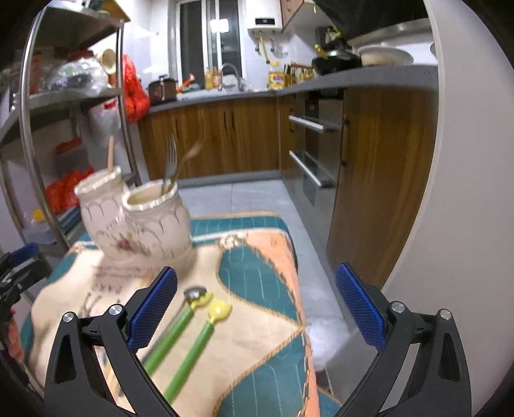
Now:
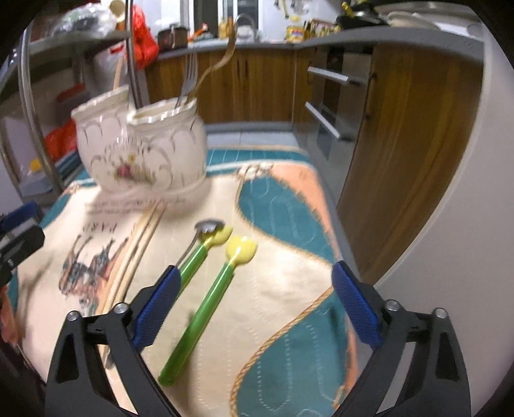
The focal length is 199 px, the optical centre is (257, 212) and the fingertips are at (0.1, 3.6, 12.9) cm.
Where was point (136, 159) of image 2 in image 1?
[133, 237]
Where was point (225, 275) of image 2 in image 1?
[207, 330]
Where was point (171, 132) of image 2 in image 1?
[159, 218]
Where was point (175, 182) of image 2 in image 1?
[166, 256]
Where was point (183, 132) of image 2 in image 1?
[169, 216]
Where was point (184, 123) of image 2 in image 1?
[169, 208]
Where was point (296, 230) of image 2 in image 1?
[264, 292]
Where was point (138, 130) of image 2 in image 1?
[133, 215]
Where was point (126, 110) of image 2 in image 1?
[121, 193]
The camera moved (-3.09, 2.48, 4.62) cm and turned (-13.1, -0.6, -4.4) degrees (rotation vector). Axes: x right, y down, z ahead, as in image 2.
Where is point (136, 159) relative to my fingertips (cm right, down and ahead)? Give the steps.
Match in image 1: (133, 237)
Lens distortion: too large to triangulate
Depth ≈ 17.6 cm
Right of the camera ≈ -12.7 cm
Down from the camera ≈ -5.5 cm
Offset = (right, down, depth) − fingertips = (-12.7, -5.5, 17.6) − (0.1, 3.6, 12.9) = (-12.8, -9.1, 4.7) cm
Between the fingers? no
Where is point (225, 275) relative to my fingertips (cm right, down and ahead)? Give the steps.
Match in image 1: (207, 330)
Lens distortion: too large to triangulate
Depth ≈ 14.3 cm
Right of the camera ≈ -2.4 cm
Down from the camera ≈ 4.8 cm
Offset = (right, down, depth) − fingertips = (-2.4, 4.8, 14.3) − (0.1, 3.6, 12.9) = (-2.5, 1.2, 1.4) cm
Between the fingers? maybe
